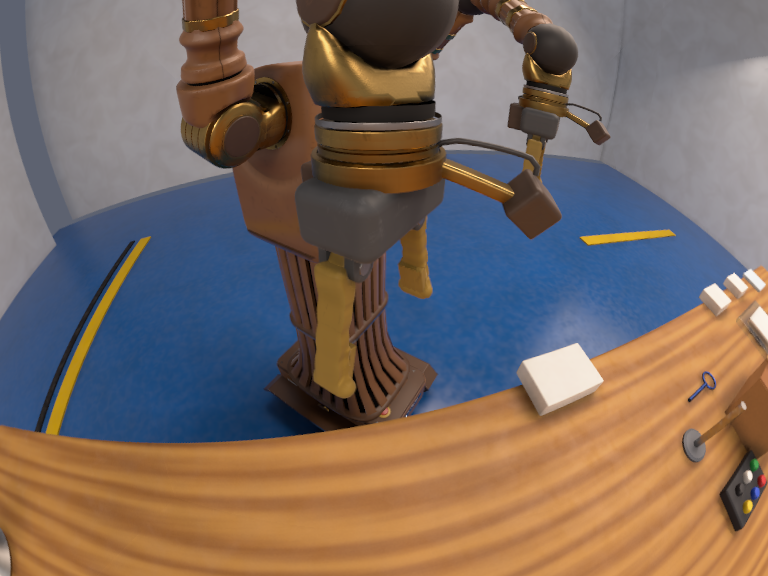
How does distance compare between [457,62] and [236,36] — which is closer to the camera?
[236,36]

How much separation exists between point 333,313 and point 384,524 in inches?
12.28

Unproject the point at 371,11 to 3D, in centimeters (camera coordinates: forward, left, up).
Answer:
(8.0, 0.4, 9.9)

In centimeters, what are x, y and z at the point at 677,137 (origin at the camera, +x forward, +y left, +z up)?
(276.9, -445.4, 228.4)

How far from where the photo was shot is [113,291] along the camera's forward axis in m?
1.727

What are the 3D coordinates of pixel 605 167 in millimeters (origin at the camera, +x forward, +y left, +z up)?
(4234, -3943, 2145)

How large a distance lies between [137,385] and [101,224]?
3.071m

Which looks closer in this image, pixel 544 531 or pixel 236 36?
pixel 236 36

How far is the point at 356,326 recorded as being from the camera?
834 millimetres

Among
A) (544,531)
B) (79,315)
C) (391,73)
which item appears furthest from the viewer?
(79,315)

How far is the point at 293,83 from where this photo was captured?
0.359 meters

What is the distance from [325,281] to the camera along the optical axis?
6.01 inches

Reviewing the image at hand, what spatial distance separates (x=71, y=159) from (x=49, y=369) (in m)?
3.533

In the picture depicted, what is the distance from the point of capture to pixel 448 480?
348 millimetres

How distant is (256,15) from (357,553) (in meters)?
4.231

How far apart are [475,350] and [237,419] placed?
3.707ft

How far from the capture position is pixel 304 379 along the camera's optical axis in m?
1.019

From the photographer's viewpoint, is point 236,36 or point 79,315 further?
point 79,315

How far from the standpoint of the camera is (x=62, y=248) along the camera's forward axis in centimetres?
236.2

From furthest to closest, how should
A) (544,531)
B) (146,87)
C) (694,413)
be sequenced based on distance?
(146,87)
(694,413)
(544,531)

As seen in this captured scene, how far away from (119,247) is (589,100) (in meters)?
6.844

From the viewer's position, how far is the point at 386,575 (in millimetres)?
252

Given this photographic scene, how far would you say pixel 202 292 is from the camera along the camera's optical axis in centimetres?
174.3
